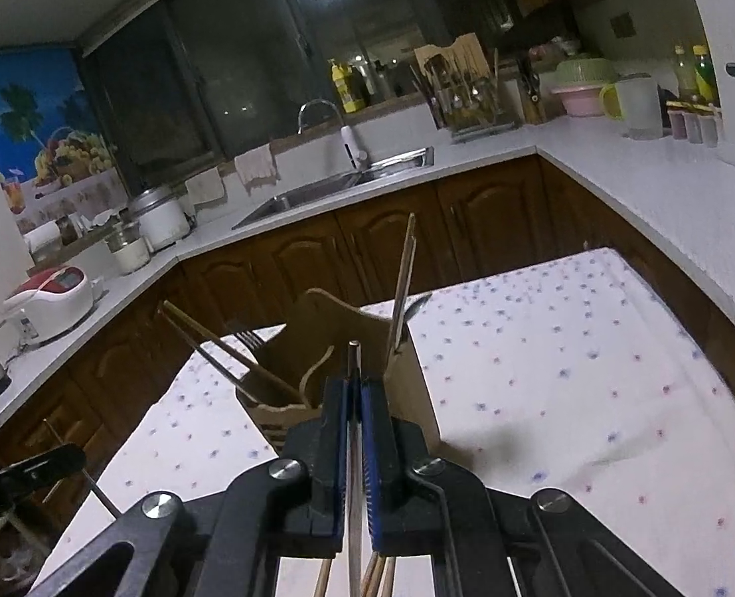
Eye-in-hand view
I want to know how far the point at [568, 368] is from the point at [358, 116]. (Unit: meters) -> About 1.56 metres, straight-line.
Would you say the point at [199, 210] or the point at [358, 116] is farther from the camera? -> That would be the point at [199, 210].
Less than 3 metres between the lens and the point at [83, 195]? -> Yes.
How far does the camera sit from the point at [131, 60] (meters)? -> Roughly 1.81 metres from the viewpoint.
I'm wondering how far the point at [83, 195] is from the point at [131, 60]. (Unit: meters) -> The distance is about 0.86 metres.
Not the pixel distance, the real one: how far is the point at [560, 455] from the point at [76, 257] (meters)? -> The distance is about 2.01 metres.
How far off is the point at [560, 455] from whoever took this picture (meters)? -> Its depth is about 0.31 metres.
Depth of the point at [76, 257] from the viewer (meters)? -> I'd estimate 1.57 metres.
